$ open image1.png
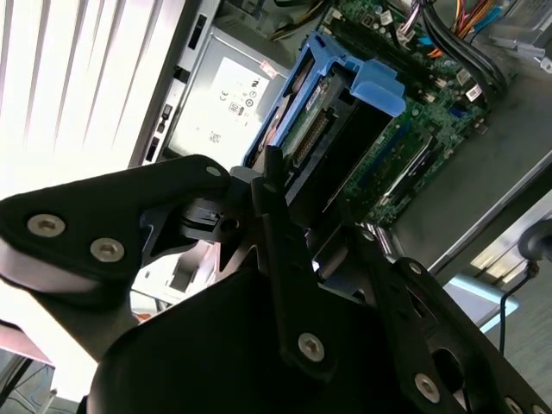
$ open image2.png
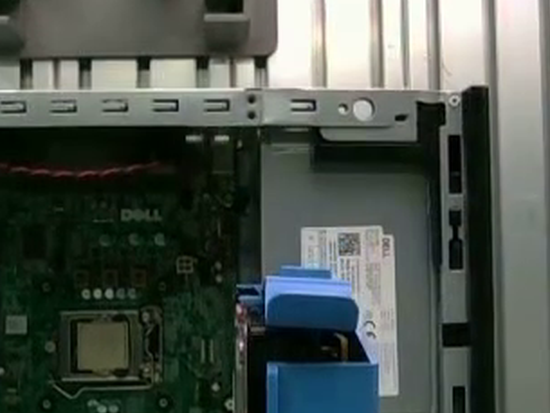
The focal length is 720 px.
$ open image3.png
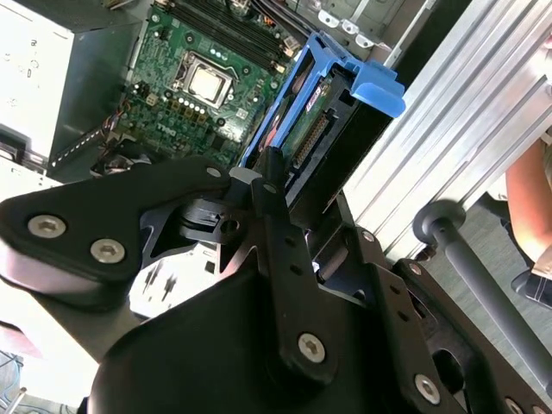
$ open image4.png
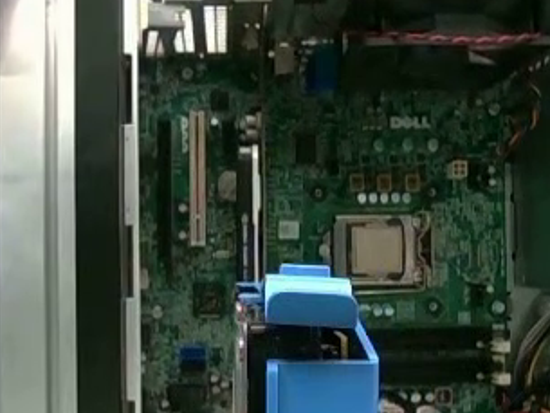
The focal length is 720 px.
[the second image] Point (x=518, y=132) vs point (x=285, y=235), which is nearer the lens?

point (x=285, y=235)

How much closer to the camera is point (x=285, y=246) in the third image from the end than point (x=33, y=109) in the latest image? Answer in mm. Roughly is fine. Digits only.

152

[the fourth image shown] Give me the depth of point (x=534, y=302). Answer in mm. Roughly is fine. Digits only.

482

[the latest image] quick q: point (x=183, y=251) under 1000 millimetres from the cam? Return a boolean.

True

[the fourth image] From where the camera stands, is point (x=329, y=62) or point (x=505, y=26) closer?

point (x=505, y=26)

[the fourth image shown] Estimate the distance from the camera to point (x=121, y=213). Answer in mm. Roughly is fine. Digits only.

305

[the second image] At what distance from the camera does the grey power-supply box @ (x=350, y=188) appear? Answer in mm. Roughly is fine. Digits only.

329

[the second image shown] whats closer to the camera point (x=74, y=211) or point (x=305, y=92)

point (x=305, y=92)

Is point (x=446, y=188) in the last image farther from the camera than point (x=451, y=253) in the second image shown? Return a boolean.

True

